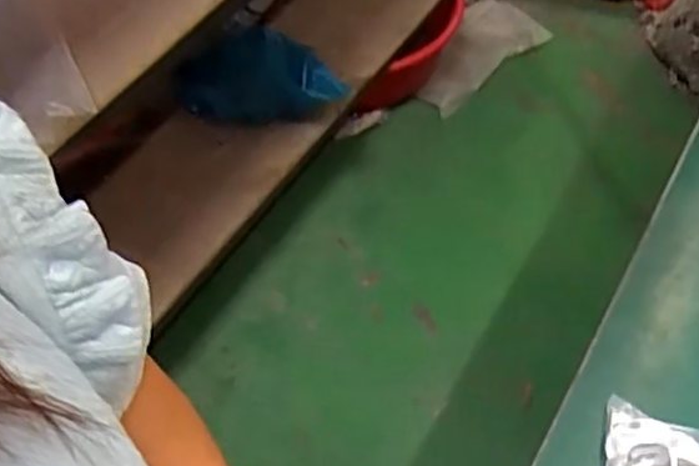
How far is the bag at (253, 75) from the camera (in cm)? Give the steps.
Opposite edges: (177, 88), (349, 88)
Actual size ≈ 28.8 cm
Size in the image = 349 - 177 = 172 px
Focal length ≈ 770 px
Depth = focal length · actual size / size in the image = 770 · 28.8 / 172 = 128.9 cm
